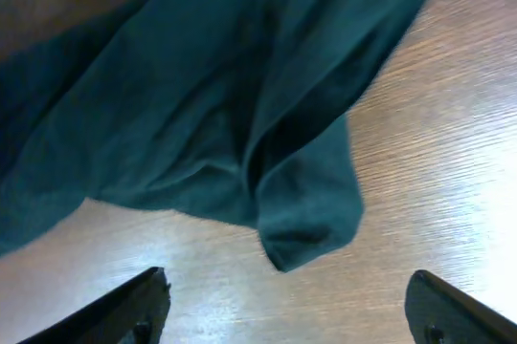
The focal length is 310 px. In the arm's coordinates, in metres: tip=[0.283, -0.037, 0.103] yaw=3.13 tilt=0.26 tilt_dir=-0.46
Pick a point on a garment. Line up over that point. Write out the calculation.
Garment: at (171, 109)
Going straight down, the gripper lands at: (330, 171)
Error right in the picture ≈ -0.113 m
Error up in the picture ≈ 0.036 m
Picture right, in the arm's axes = (cos(yaw), sin(yaw)) = (cos(3.13), sin(3.13)) = (-1.000, 0.012)
Picture up, in the arm's axes = (-sin(yaw), cos(yaw)) = (-0.012, -1.000)
Move = error right × picture right + error up × picture up = -0.113 × (-1.000, 0.012) + 0.036 × (-0.012, -1.000) = (0.113, -0.037) m
Target = tip + move = (0.283, -0.037) + (0.113, -0.037) = (0.396, -0.074) m
Distance to move = √(0.113² + (-0.037)²) = 0.119 m
Lined up before the move (within 0.02 m)? 0.119 ≥ 0.02, so no
